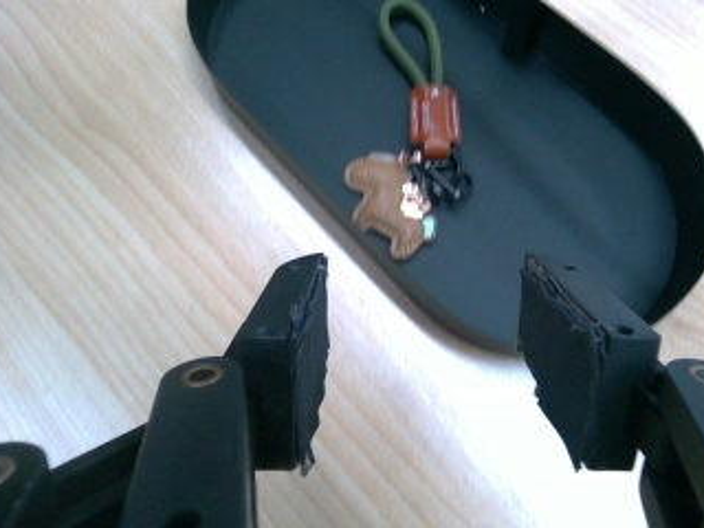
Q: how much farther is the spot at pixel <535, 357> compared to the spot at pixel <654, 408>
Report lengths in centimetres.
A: 2.5
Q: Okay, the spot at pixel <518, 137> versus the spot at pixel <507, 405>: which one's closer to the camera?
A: spot at pixel <507, 405>
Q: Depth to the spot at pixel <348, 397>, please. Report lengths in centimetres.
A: 21.3
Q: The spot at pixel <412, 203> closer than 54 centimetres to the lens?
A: yes
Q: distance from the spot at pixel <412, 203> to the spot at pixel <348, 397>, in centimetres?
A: 9.7
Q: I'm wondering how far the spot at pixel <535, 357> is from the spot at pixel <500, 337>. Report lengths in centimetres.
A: 12.9
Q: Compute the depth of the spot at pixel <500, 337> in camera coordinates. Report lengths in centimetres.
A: 21.4
